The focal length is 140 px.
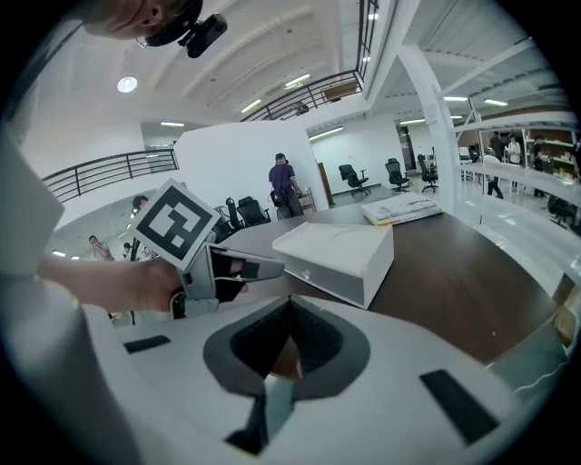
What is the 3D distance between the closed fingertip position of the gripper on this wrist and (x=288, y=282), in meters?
0.213

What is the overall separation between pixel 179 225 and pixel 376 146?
564.9 centimetres

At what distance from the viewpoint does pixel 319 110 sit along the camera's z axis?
3.203m

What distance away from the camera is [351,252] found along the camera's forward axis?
21.2 centimetres

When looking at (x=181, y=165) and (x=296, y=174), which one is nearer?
(x=296, y=174)

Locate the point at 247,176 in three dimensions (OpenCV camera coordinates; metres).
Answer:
(-0.975, -1.222, 2.936)

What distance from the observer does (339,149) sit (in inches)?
170.11

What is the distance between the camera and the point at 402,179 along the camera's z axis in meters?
3.528

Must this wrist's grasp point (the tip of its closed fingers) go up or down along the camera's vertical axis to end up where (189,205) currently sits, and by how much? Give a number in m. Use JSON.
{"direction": "up", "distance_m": 0.076}

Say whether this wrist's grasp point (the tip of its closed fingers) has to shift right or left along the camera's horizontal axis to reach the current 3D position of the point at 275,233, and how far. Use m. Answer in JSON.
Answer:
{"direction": "left", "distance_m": 0.069}

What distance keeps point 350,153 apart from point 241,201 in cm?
404.9

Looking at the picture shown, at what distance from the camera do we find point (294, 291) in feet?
0.900

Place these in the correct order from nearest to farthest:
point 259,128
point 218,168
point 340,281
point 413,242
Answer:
point 340,281 < point 413,242 < point 259,128 < point 218,168

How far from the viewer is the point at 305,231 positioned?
37.2 centimetres

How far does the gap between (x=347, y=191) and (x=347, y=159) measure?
1.154 metres

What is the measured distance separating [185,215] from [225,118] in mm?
6363

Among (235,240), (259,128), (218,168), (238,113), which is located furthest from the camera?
(238,113)

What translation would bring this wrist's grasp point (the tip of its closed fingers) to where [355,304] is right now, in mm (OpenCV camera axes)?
(112, 66, 86)

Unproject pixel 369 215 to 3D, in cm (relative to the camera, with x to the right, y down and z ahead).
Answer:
(30.1, -5.5, 48.0)

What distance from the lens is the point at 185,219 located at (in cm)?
10.7

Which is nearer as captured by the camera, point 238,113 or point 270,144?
point 270,144

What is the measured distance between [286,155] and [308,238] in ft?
8.992

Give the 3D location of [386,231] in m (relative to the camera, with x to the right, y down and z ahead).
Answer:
(0.172, 0.002, 0.216)

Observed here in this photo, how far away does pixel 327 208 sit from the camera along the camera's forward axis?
110.13 inches

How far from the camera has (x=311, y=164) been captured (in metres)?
2.566

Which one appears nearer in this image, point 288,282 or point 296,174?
point 288,282

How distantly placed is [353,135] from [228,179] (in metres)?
4.335
